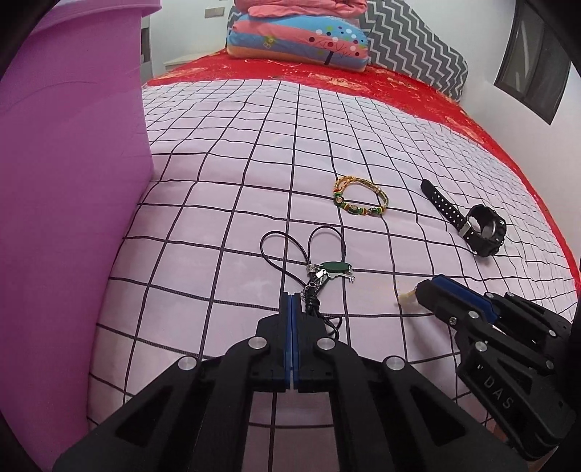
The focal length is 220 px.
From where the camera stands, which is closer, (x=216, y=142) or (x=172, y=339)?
(x=172, y=339)

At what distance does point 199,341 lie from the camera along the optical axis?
0.121 meters

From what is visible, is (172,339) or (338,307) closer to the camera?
(172,339)

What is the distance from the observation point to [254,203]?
19.4 cm

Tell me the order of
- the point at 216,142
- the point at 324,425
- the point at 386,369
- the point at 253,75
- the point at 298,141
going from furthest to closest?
the point at 253,75, the point at 298,141, the point at 216,142, the point at 324,425, the point at 386,369

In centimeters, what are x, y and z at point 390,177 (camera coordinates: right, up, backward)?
(12.8, 8.3, -25.6)

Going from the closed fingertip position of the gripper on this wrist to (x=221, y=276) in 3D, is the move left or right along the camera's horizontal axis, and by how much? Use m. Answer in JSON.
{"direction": "left", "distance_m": 0.048}

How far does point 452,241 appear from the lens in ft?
0.683

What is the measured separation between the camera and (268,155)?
23.9 centimetres

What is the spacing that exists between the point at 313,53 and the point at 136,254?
1003 millimetres

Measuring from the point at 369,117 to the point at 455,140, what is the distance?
323 mm

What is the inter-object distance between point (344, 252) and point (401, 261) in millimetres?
56

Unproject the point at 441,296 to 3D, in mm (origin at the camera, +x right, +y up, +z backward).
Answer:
(95, -34, -115)

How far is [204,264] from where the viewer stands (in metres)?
0.152

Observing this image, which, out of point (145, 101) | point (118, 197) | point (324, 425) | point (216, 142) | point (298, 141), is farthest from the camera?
point (145, 101)

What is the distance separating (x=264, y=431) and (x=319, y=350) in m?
0.080

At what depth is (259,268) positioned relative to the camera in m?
0.158

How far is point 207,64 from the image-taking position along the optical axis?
25.70 inches

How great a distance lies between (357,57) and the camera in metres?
0.684

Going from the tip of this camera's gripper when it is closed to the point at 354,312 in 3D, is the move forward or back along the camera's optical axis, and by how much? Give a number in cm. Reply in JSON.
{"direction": "forward", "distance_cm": 2.0}

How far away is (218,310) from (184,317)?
24mm

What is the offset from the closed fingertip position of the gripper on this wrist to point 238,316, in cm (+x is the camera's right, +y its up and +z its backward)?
(-3.3, -1.3, -0.5)

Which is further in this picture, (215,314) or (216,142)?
(216,142)

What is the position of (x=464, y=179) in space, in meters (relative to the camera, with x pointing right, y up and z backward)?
(0.326, 0.118, -0.310)

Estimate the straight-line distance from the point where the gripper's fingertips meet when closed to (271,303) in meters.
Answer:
0.020

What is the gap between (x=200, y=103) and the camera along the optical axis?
33.1 centimetres

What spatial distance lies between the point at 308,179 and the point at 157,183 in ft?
0.521
